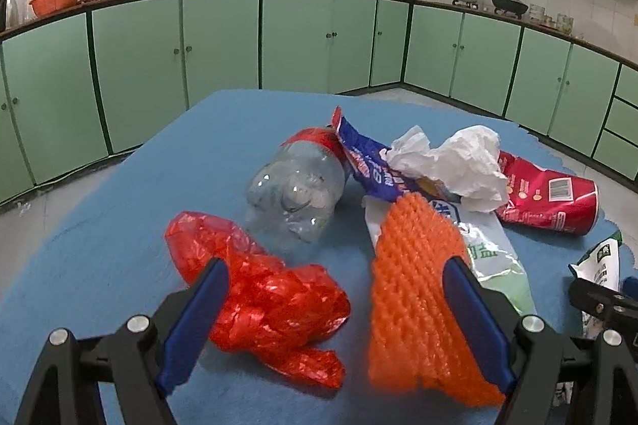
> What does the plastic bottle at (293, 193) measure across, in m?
I'd say 0.054m.
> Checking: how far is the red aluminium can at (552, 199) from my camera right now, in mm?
Roughly 243mm.
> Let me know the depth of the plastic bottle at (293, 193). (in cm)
Depth: 18.8cm.
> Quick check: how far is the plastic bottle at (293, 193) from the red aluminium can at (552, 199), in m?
It comes to 0.235m.
